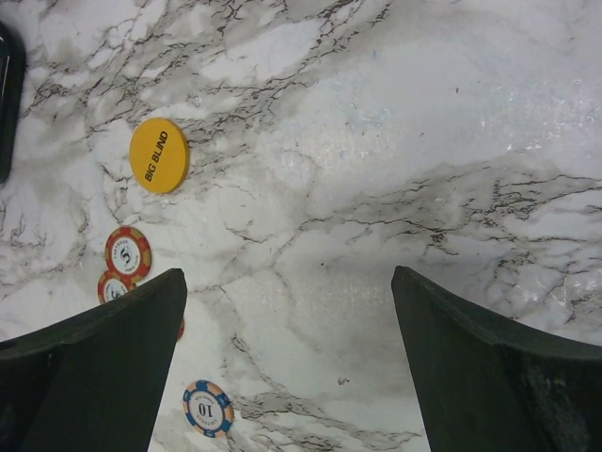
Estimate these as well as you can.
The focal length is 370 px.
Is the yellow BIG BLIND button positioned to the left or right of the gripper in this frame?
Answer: That's left.
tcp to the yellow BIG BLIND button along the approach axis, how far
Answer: The yellow BIG BLIND button is 106 millimetres ahead.
